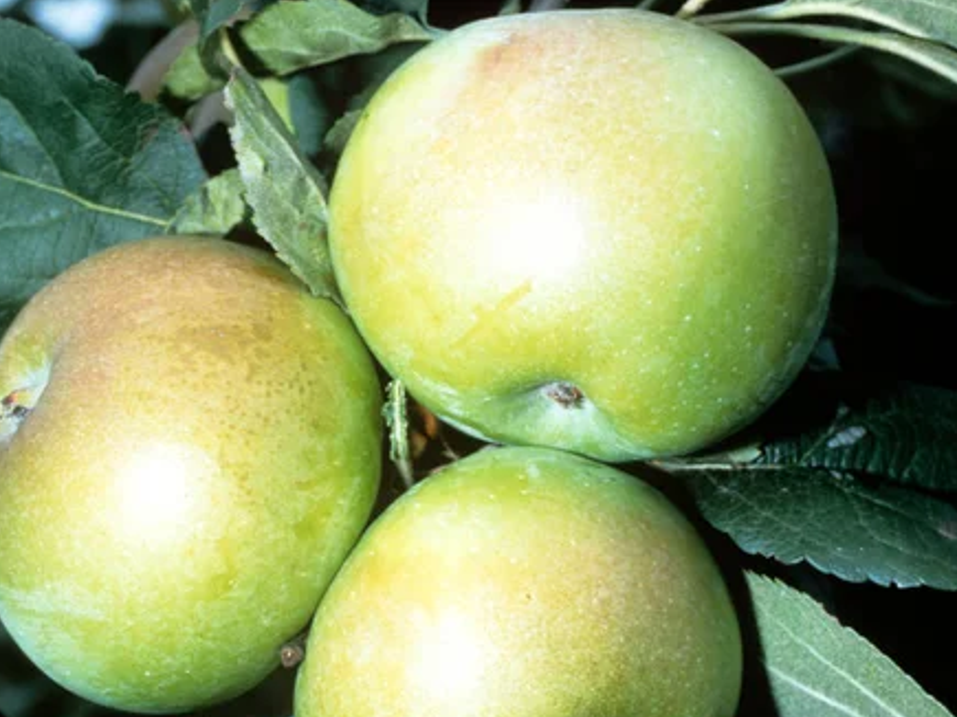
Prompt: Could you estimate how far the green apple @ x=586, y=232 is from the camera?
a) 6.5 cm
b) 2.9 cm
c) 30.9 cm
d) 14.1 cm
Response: c) 30.9 cm

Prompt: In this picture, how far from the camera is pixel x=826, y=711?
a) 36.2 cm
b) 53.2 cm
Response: a) 36.2 cm

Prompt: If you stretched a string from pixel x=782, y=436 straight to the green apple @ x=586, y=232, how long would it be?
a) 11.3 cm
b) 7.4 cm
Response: b) 7.4 cm

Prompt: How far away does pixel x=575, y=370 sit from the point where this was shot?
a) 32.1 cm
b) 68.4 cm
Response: a) 32.1 cm

